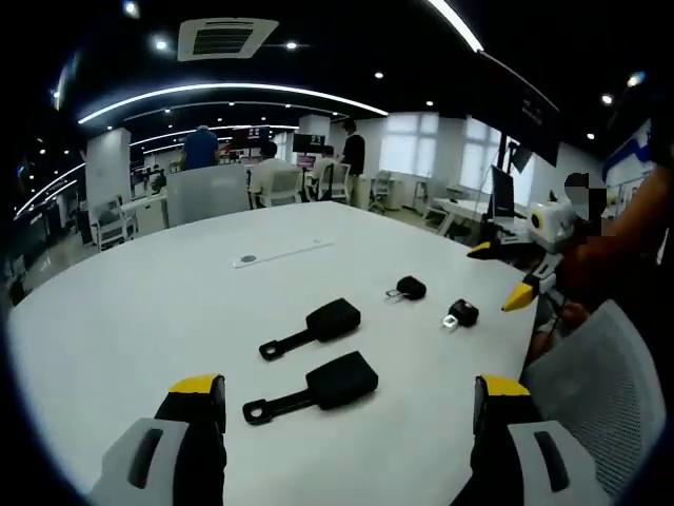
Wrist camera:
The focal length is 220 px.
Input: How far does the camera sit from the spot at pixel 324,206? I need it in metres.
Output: 1.10 m.
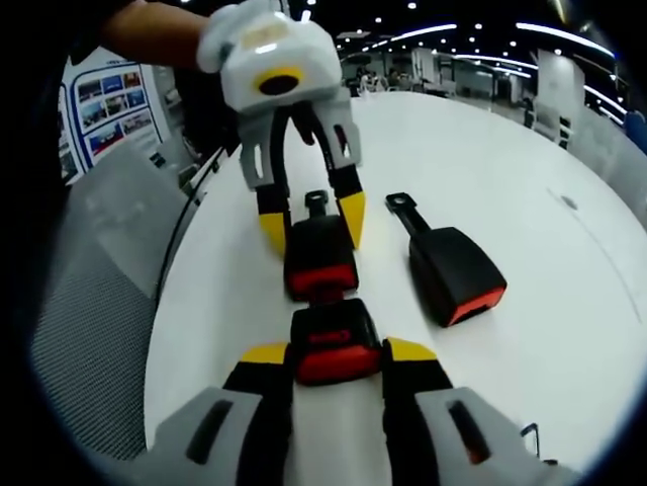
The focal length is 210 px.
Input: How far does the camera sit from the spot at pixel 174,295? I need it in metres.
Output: 0.18 m.
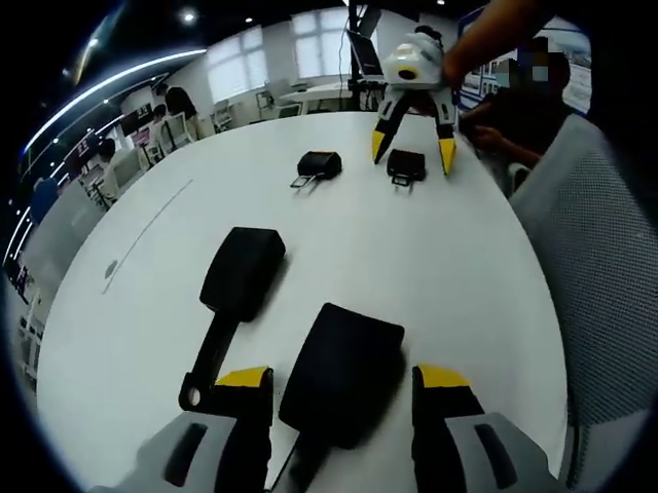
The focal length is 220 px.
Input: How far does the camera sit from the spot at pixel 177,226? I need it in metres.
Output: 0.24 m.
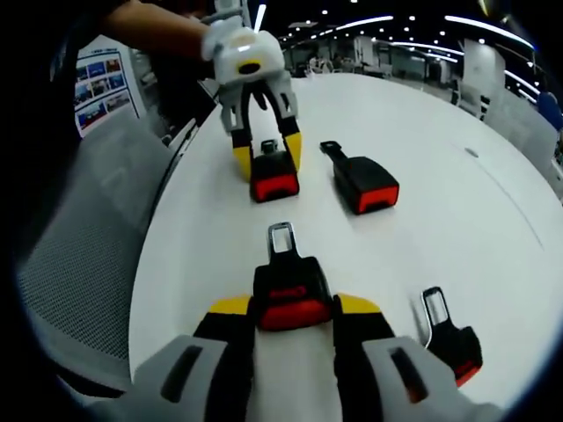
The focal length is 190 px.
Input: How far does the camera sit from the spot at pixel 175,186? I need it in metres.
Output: 0.27 m.
